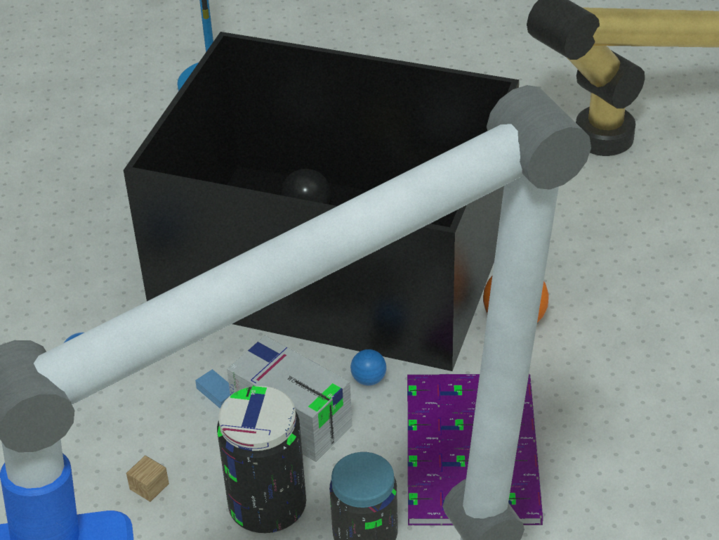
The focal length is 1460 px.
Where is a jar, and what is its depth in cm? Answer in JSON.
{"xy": [262, 459], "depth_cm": 148.9}
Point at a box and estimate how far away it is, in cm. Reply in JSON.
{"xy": [305, 388], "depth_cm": 163.0}
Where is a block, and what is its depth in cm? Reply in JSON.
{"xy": [147, 478], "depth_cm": 159.9}
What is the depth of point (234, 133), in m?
2.004
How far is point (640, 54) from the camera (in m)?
2.220
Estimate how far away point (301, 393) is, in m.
1.624
